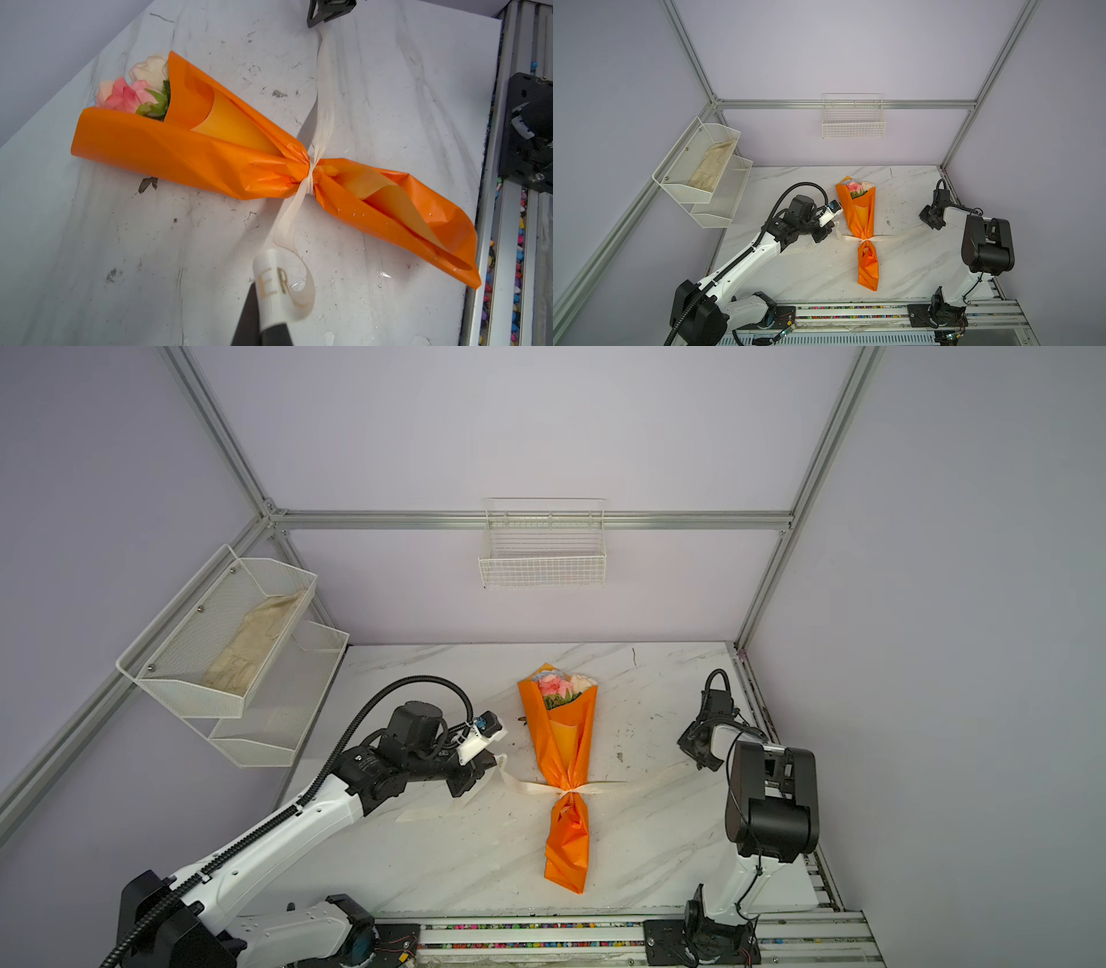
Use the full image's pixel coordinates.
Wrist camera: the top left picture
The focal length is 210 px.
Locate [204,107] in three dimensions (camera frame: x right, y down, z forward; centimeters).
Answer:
(-11.0, -9.3, 31.9)

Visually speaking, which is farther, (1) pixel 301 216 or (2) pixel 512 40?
(2) pixel 512 40

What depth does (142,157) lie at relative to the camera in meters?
0.258

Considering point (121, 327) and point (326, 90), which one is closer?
point (121, 327)

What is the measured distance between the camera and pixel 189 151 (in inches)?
9.75

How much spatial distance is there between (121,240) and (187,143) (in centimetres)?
16.6

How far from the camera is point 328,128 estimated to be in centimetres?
34.4

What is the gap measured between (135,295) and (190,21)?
1.627 ft

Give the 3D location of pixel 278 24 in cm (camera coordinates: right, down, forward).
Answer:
(0.3, -29.2, 45.1)

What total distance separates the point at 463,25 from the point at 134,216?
0.679 meters

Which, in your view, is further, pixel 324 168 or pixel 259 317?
pixel 324 168

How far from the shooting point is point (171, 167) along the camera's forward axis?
0.262m

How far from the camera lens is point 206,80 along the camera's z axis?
1.038 feet

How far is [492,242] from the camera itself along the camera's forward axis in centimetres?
29.2

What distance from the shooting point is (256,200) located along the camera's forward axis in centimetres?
30.3

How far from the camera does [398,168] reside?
0.325 m

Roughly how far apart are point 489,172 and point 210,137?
0.395 m

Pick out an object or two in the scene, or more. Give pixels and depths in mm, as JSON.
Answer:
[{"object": "cream lettered ribbon", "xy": [321, 104], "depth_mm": 369}]
